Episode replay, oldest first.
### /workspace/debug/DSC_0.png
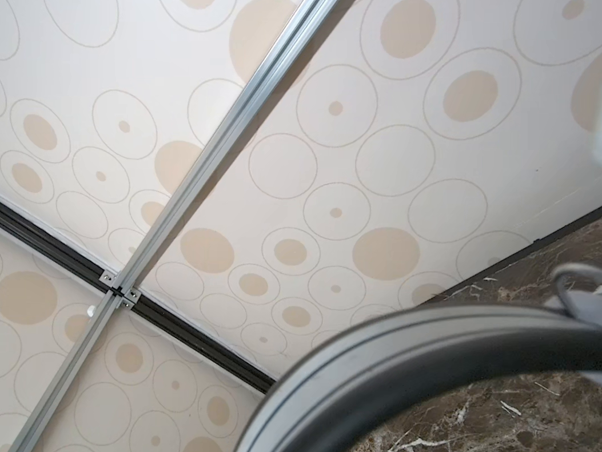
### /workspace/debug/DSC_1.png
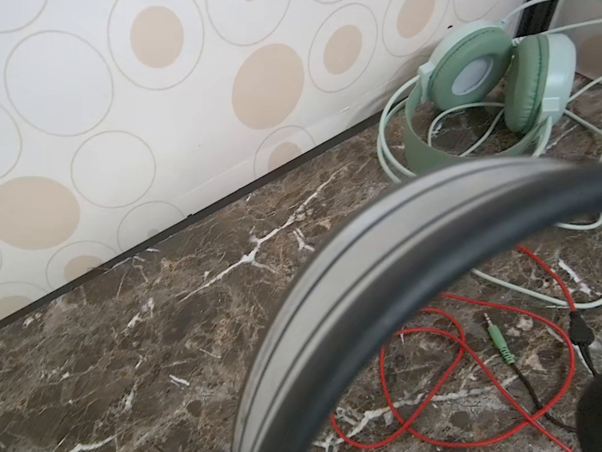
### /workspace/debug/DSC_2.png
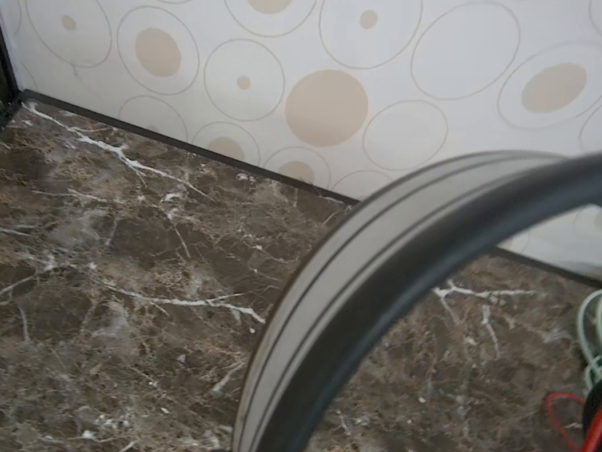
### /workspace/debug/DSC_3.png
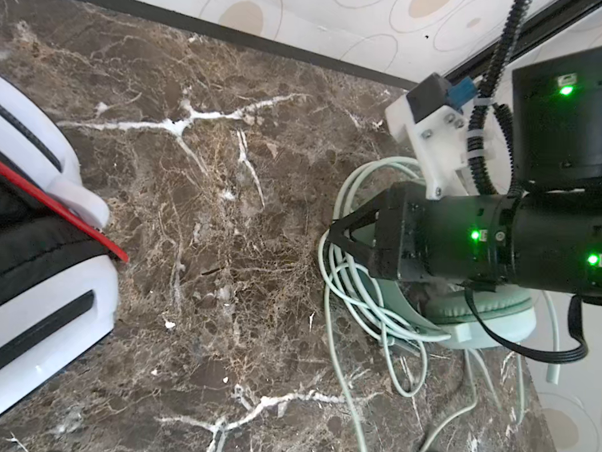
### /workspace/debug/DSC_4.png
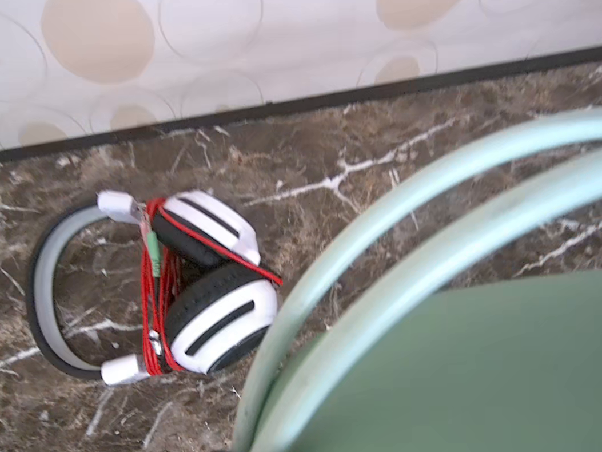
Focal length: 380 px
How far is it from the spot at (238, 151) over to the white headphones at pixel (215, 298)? 21 centimetres
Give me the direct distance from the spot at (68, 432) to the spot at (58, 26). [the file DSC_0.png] 59 centimetres
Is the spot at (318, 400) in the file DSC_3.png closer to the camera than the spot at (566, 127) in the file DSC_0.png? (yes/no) Yes
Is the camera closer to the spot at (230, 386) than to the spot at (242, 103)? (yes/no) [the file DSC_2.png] Yes
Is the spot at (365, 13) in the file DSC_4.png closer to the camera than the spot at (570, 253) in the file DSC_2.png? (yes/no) Yes
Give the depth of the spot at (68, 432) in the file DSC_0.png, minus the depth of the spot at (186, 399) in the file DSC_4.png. 25 centimetres
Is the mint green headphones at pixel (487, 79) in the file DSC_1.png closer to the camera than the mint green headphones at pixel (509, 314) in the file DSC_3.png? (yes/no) No
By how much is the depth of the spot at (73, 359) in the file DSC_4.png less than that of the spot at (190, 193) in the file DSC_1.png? 23 centimetres
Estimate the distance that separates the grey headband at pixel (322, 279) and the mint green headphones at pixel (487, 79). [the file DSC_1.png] 55 centimetres
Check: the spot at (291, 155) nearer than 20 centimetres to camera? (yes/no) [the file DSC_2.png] No
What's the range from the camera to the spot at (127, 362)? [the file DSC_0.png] 72 centimetres
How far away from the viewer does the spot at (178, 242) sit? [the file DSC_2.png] 45 centimetres
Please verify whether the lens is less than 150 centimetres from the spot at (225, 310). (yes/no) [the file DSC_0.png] Yes
